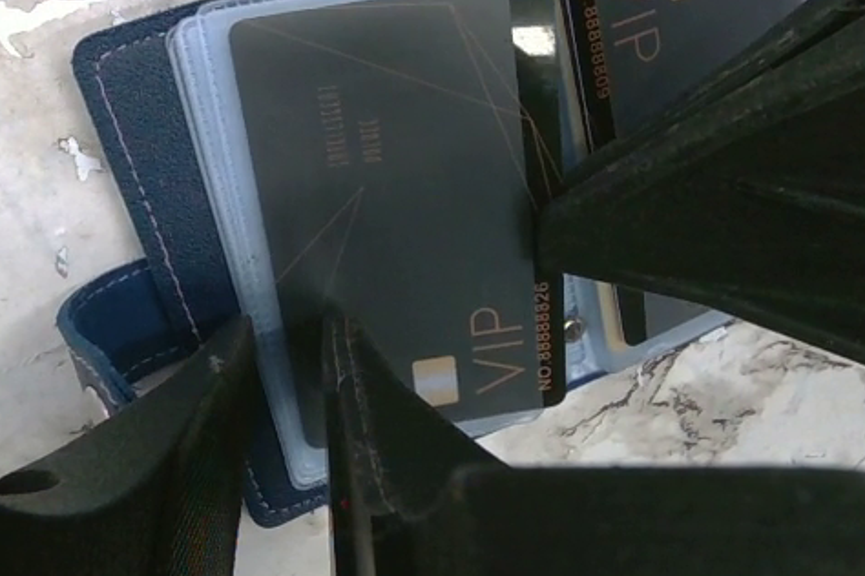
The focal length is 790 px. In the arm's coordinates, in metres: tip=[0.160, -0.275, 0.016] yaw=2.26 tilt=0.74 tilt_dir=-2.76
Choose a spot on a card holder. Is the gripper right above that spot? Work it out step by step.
Card holder: at (139, 316)
Going straight down, the gripper lands at: (288, 332)
Error right in the image ≈ -0.027 m
Error up in the image ≈ 0.004 m
Image right, in the arm's axes = (cos(yaw), sin(yaw)) = (cos(2.26), sin(2.26)) = (-0.636, 0.772)
Image up, in the arm's axes = (-sin(yaw), cos(yaw)) = (-0.772, -0.636)
Move = error right × image right + error up × image up = -0.027 × (-0.636, 0.772) + 0.004 × (-0.772, -0.636) = (0.014, -0.023) m
New position = tip + move = (0.160, -0.275) + (0.014, -0.023) = (0.174, -0.298) m
Length of the move = √(0.014² + (-0.023)²) = 0.027 m
Lined up (within 0.02 m)? 0.027 ≥ 0.02, so no
